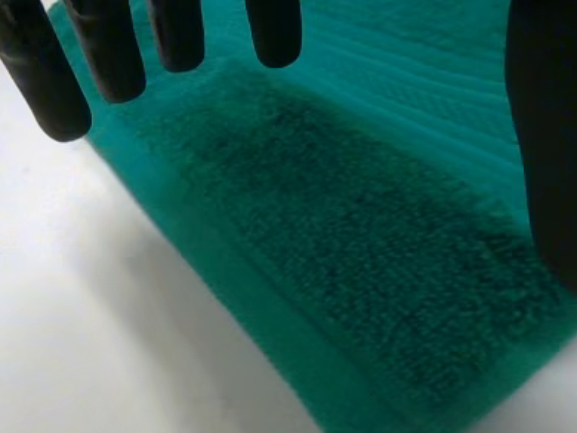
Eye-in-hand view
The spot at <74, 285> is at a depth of 20 cm.
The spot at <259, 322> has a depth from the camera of 16 cm.
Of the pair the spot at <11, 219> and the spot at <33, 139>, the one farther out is the spot at <33, 139>.
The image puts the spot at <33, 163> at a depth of 27 cm.
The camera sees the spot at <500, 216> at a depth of 15 cm.
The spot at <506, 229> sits 15 cm from the camera.
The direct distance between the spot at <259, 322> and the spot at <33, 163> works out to 17 cm.
